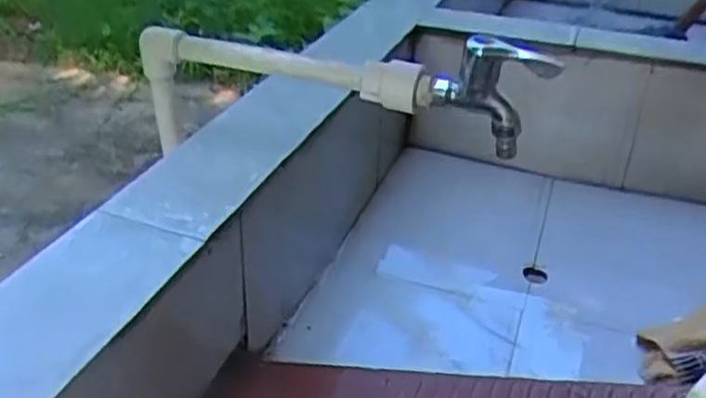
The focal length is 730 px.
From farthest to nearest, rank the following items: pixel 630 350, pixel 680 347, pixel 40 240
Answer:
pixel 40 240 → pixel 630 350 → pixel 680 347

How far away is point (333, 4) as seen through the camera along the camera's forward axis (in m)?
2.527

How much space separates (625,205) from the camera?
36.53 inches

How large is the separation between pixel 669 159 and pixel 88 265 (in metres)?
0.688

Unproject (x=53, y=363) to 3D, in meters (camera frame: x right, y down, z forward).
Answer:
(-0.165, 0.090, 0.405)

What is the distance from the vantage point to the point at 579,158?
2.965ft

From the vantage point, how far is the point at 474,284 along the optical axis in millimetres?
1112

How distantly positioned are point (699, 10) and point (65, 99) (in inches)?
83.07

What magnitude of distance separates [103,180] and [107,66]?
28.15 inches

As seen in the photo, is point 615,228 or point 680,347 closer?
point 680,347

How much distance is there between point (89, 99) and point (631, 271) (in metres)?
2.195

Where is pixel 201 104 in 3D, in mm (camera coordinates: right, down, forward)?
(-513, -319, 2476)

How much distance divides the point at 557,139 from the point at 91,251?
0.591 meters

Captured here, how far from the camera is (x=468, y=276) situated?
1.099m

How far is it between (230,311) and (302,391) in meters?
0.086

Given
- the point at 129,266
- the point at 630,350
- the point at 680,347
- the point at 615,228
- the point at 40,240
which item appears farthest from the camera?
the point at 40,240

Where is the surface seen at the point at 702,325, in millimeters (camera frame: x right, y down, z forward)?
(321, 116, 673)

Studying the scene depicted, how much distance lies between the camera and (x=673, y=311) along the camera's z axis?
3.341ft

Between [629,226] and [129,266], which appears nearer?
[129,266]

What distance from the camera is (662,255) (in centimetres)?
96.9

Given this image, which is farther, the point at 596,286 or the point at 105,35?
the point at 105,35

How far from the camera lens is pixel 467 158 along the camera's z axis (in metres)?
0.966

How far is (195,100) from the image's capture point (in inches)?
96.68
